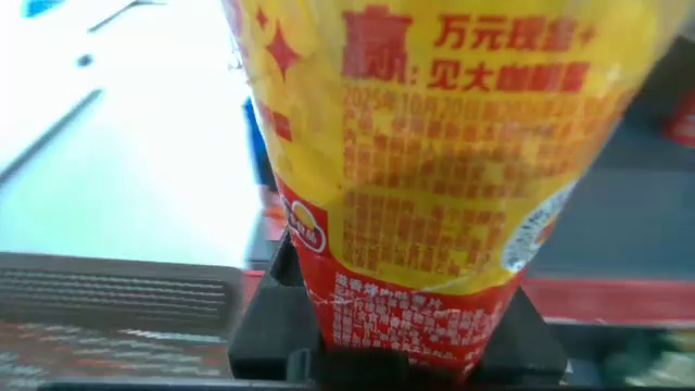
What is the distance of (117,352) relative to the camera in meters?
0.370

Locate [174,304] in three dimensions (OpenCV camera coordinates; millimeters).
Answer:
(-181, 108, 364)

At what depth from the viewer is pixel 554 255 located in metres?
0.316

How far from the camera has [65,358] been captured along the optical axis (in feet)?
1.206

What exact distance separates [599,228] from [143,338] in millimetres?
477

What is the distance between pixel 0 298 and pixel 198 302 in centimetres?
21.7

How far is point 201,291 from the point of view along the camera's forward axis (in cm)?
35.4

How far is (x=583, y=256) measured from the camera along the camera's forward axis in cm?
31.7

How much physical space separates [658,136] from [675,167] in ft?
0.240

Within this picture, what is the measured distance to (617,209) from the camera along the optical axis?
36.9 centimetres

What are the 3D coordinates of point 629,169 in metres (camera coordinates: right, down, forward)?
(0.324, -0.033, 0.421)

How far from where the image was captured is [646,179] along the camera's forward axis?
409 millimetres

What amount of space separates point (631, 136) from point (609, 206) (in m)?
0.173

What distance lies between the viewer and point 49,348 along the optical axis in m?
0.375

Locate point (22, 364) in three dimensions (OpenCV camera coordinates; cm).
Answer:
(-33.6, 16.9, 36.2)

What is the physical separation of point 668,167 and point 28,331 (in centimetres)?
74.9

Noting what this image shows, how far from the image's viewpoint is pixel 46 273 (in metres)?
0.359
